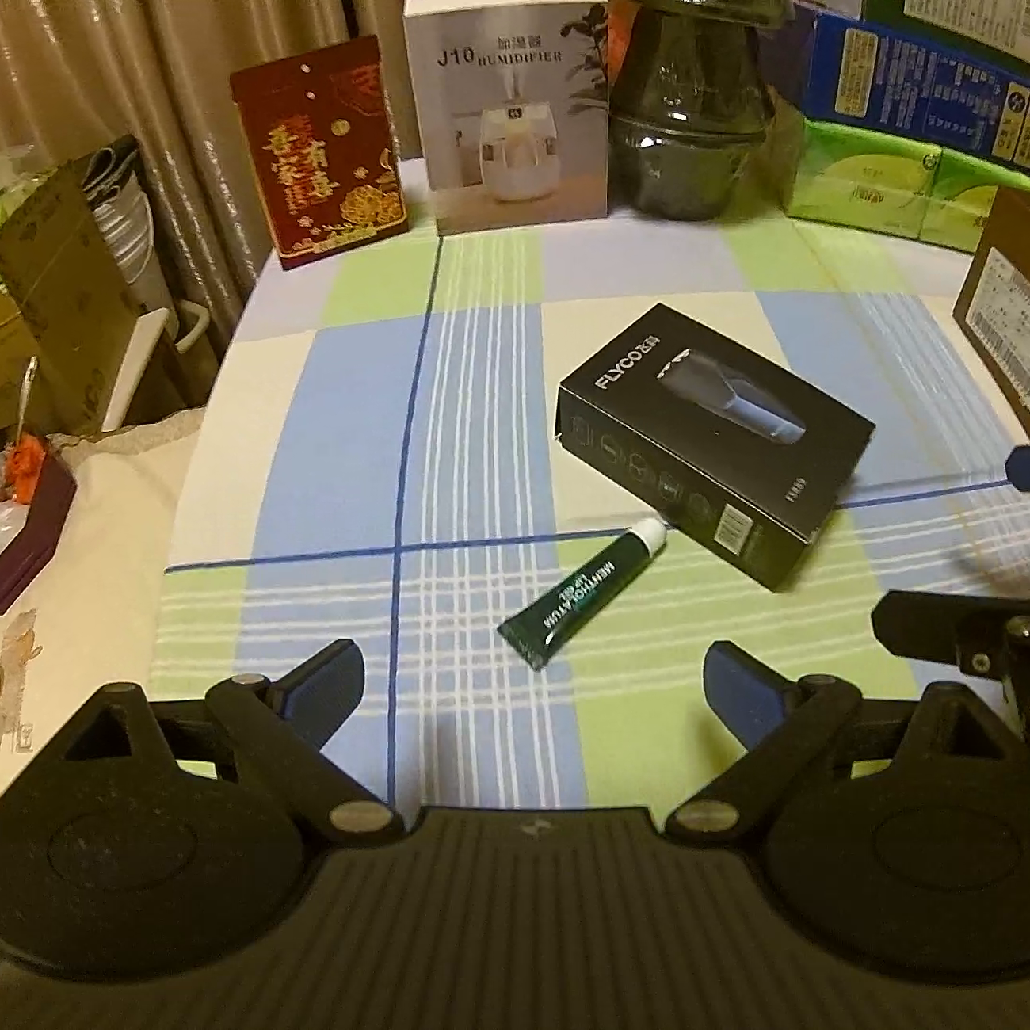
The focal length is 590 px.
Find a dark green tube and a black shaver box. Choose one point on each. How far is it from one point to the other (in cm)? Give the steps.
Dark green tube: at (587, 595), depth ≈ 23.3 cm
Black shaver box: at (714, 444), depth ≈ 22.8 cm
Difference in the image plane ≈ 7.8 cm
Depth difference = 23.3 - 22.8 = 0.5 cm
Total distance = sqrt(difference in the image plane^2 + depth difference^2) = sqrt(7.8^2 + 0.5^2) = 7.8 cm
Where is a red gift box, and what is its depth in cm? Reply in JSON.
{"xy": [322, 151], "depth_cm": 33.0}
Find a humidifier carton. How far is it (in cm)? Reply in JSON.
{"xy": [508, 112], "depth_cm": 33.6}
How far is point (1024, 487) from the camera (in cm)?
17.0
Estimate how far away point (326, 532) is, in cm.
26.6
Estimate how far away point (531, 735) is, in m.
0.209
